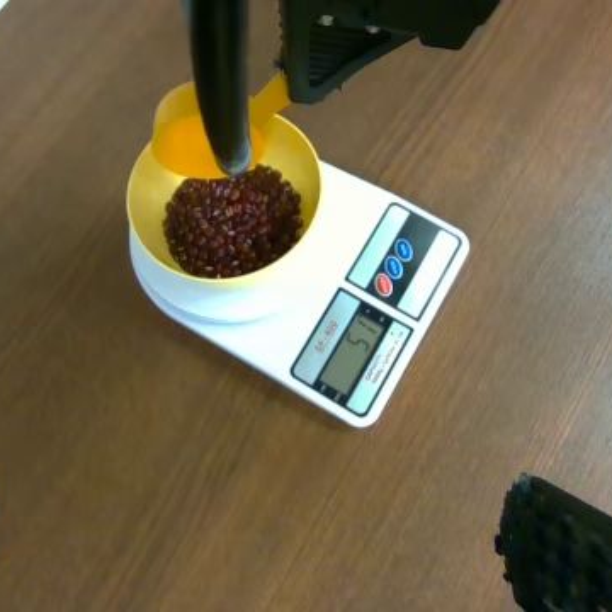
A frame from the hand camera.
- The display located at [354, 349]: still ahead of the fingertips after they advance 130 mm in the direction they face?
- yes
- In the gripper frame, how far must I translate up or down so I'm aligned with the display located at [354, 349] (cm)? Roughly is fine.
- Shift 11 cm down.
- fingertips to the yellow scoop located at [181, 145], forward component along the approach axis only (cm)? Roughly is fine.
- About 24 cm.
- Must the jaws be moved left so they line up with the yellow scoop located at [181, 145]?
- yes
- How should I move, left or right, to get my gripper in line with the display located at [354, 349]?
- From what I can see, right.
